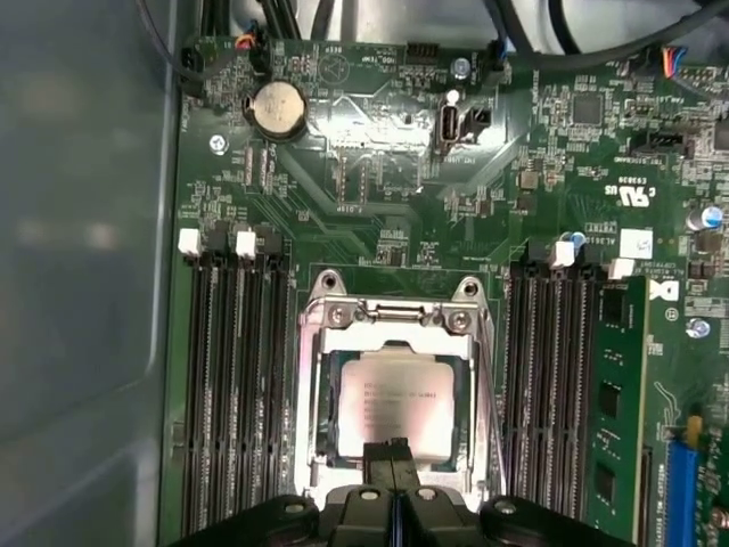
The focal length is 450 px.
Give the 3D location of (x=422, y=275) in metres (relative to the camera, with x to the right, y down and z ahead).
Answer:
(0.024, -0.001, 0.179)

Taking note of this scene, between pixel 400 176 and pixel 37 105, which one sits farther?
pixel 400 176

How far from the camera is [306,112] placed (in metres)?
0.179

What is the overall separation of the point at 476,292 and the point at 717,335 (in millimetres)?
100

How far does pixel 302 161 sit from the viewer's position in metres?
0.179

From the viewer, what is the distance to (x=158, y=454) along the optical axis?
0.579 feet

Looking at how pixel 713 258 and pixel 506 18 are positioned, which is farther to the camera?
pixel 713 258

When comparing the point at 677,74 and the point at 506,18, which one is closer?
the point at 506,18

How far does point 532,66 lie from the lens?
180mm

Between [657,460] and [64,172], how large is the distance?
0.751 feet

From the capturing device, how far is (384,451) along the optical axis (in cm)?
14.6

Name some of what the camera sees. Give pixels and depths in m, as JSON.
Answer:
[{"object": "cpu cover", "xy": [387, 315], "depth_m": 0.173}]

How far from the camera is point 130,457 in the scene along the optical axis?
0.524 feet

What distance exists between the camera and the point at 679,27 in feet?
0.552

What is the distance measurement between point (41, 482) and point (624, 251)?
0.682 ft

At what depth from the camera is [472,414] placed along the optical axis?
0.176 metres

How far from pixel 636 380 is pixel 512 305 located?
0.049 metres

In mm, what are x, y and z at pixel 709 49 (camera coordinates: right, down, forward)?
(149, -98, 193)
